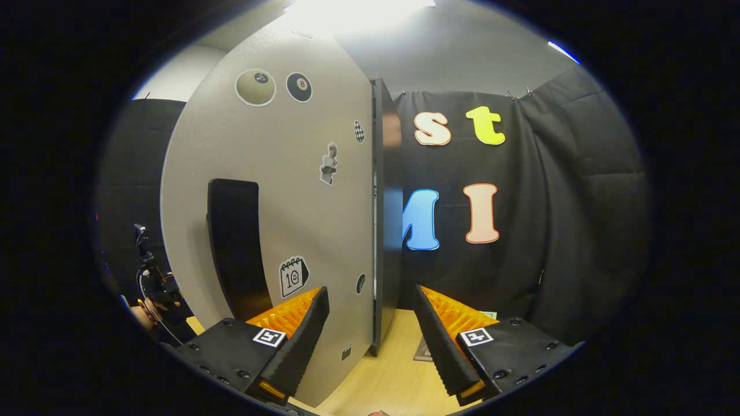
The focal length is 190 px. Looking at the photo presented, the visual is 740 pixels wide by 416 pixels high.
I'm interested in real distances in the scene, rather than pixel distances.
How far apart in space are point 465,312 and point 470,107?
3.849ft

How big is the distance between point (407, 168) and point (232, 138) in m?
0.84

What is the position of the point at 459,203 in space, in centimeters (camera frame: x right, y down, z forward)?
(41.4, -5.0, 79.0)

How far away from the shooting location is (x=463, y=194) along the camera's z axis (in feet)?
2.58

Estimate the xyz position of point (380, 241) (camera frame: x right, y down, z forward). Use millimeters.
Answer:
(18, 66, 360)

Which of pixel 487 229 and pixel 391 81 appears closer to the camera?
pixel 487 229

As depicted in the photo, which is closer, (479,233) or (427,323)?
(427,323)

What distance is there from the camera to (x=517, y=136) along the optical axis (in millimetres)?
696

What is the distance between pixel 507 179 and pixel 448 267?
22.77 inches

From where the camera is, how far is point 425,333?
0.313ft

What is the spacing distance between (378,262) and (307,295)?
25.0cm

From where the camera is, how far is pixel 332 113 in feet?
0.72

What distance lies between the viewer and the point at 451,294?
77.4 centimetres

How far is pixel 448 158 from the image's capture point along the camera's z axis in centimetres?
82.0

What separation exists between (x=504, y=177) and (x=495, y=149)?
0.17 metres

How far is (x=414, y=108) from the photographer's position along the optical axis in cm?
91.6

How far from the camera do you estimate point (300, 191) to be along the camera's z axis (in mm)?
178

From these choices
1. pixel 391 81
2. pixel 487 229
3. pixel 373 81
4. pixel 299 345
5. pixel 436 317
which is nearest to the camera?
pixel 299 345

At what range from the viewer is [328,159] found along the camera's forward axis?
0.22m

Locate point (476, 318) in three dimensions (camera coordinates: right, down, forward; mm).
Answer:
(63, 72, 80)

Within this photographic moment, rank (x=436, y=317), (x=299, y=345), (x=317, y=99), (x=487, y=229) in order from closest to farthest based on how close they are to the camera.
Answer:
(x=299, y=345) < (x=436, y=317) < (x=317, y=99) < (x=487, y=229)

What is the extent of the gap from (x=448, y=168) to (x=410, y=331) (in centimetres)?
83.6

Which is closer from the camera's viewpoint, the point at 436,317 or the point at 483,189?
the point at 436,317
